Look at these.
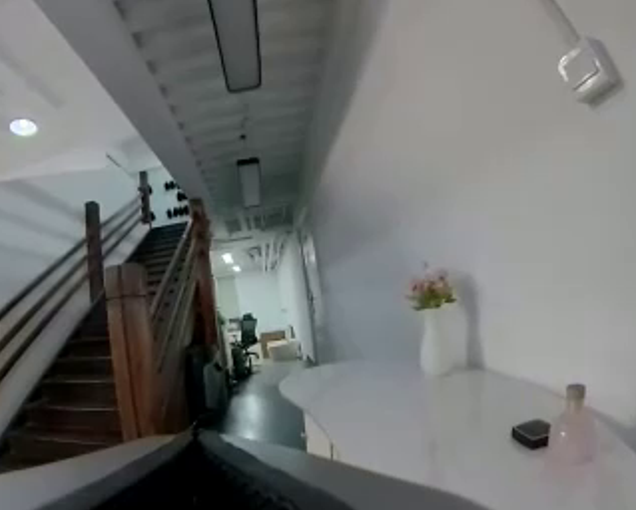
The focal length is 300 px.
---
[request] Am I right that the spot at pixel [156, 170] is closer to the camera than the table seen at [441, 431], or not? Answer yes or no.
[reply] no
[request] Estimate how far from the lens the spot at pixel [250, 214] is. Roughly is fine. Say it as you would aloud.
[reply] four hundred seventy-one centimetres
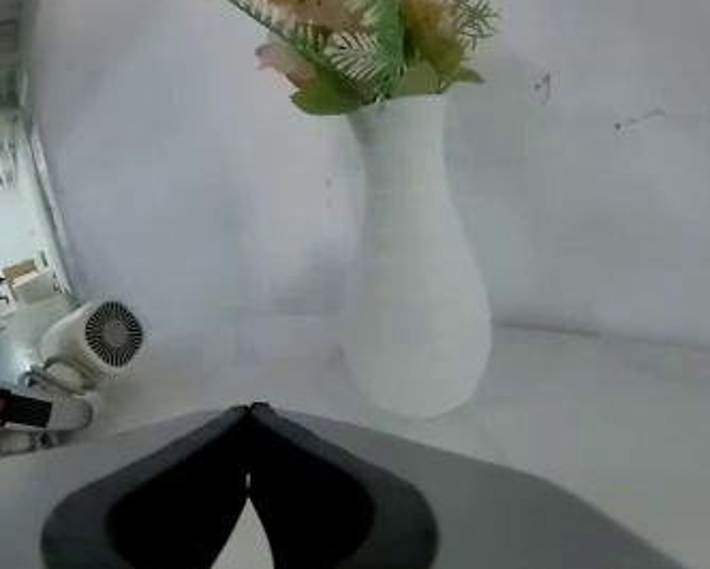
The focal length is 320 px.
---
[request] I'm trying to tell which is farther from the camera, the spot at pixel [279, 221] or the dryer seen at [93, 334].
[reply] the spot at pixel [279, 221]
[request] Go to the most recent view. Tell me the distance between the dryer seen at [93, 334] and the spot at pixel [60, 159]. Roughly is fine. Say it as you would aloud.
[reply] one hundred seventy-two centimetres
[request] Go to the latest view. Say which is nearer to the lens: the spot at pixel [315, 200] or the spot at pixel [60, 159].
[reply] the spot at pixel [315, 200]
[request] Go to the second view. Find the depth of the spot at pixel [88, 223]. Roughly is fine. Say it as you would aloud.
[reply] one hundred thirteen centimetres
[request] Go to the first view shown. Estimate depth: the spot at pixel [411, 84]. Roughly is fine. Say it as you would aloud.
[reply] one hundred ten centimetres
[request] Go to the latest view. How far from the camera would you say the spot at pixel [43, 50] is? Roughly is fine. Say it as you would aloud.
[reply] eighty-three centimetres
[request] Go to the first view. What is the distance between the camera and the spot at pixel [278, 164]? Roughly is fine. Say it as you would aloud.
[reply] three hundred forty-four centimetres
